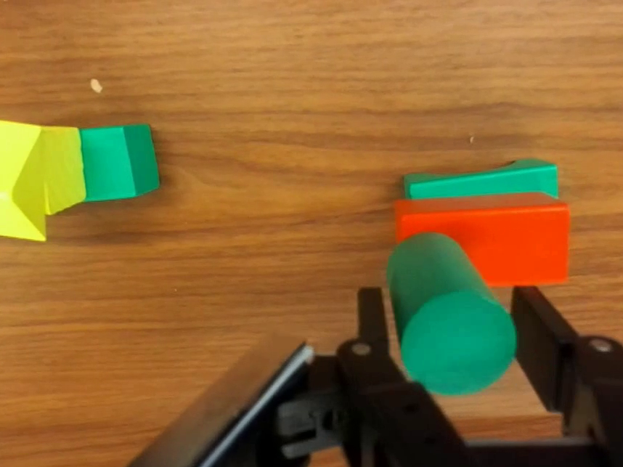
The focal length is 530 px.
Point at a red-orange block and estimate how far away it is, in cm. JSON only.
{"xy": [519, 246], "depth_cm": 18.9}
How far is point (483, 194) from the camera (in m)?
0.216
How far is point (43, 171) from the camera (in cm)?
18.8
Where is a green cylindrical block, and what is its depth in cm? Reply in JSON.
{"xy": [458, 342], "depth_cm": 14.3}
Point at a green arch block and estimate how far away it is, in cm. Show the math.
Position in the image: (497, 182)
Opposite edges: (403, 179), (557, 178)
Apparent size = √((557 − 403)² + (179 − 178)²) = 154 px
True size ≈ 6.3 cm
Depth = focal length × true size / apparent size = 530 × 6.3 / 154 = 21.7 cm
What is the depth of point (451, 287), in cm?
14.2
